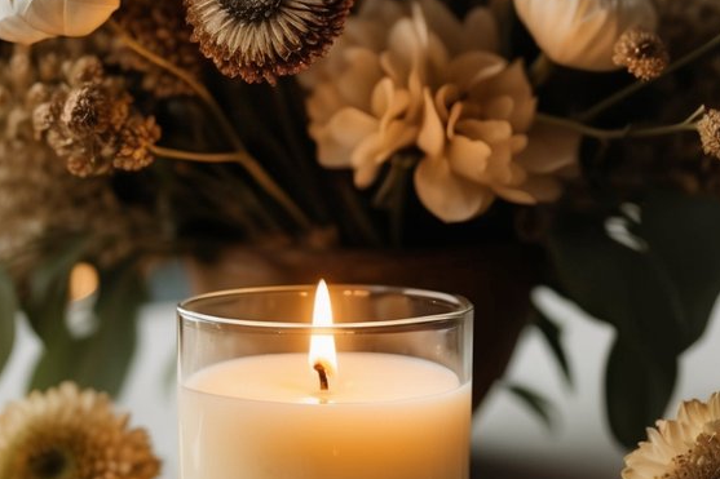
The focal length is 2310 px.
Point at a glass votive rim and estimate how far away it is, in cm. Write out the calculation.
Pixel: (304, 327)
Endpoints: (176, 307), (471, 310)
Span in pixels = √((471 - 176)² + (310 - 307)²) = 295 px
True span ≈ 7.5 cm
Depth = focal length · true span / span in pixels = 2310 · 7.5 / 295 = 58.7 cm
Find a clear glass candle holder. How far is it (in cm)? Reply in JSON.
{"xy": [323, 470], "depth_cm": 56.7}
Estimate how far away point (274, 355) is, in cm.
57.9
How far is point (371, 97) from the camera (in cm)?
64.3
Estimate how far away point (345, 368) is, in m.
0.581
